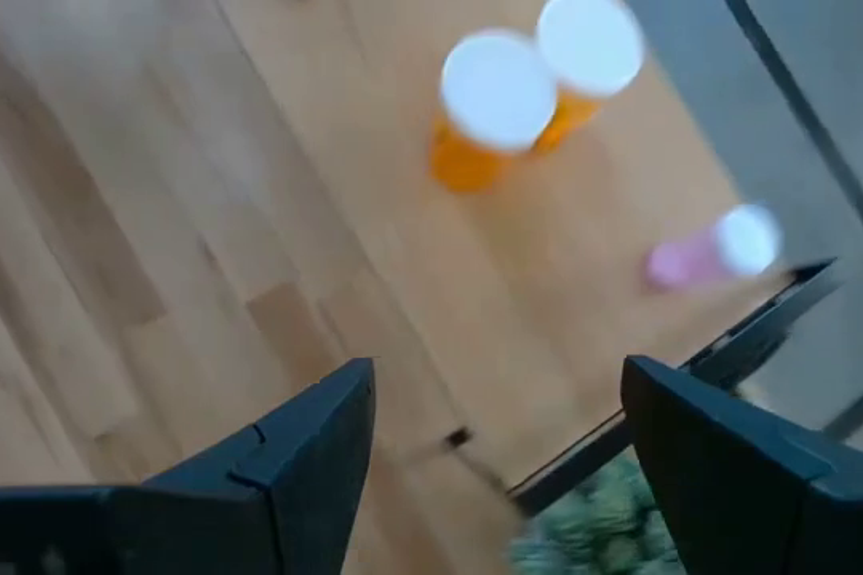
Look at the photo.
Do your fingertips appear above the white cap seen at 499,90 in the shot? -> nope
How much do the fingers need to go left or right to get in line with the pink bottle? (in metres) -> right: 0.108
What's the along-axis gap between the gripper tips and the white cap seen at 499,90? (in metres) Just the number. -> 0.114
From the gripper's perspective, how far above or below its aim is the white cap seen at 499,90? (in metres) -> up: 0.057
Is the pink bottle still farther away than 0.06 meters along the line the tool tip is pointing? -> yep
